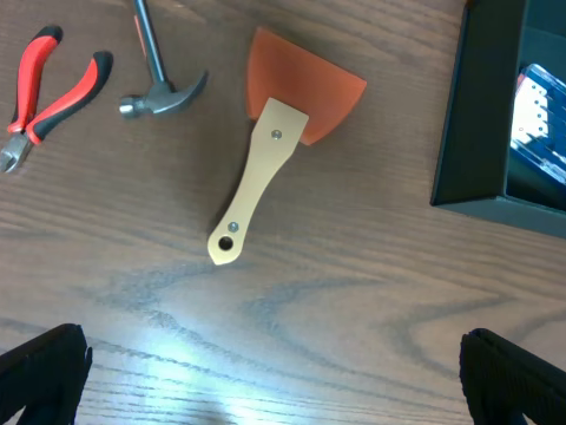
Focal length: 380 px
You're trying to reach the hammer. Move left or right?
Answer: left
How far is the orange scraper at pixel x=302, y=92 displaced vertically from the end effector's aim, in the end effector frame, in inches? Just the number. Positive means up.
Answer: +1.0
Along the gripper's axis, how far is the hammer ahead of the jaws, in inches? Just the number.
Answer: 8.5
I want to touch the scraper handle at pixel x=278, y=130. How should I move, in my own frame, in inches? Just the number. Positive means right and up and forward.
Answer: +0.1, +0.1, +8.3
